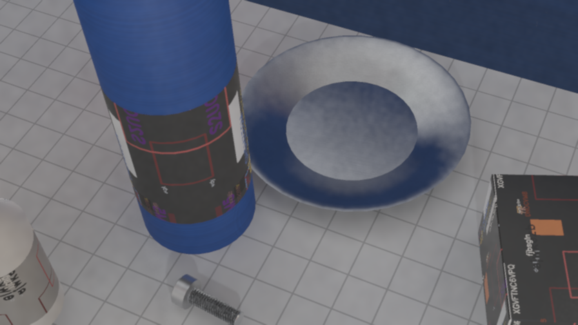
- Estimate the distance between the camera and the plate located at (355, 123).
- 688 mm.
- dist the surface at (295, 11) to the plate located at (355, 123)?
- 462 mm.
- Where along the depth axis is the bolt located at (203, 300), counting from the camera?
- 577 mm.
- Estimate how far from the lens the surface at (96, 36) is.
- 462 mm.
- Taking depth into account, what's the distance between the bolt located at (203, 300) and the surface at (209, 210)?
- 63 mm.
- distance camera the surface at (297, 47)
- 726 mm.
- What's the z-distance of the surface at (577, 300) from the camera?
- 499 mm.
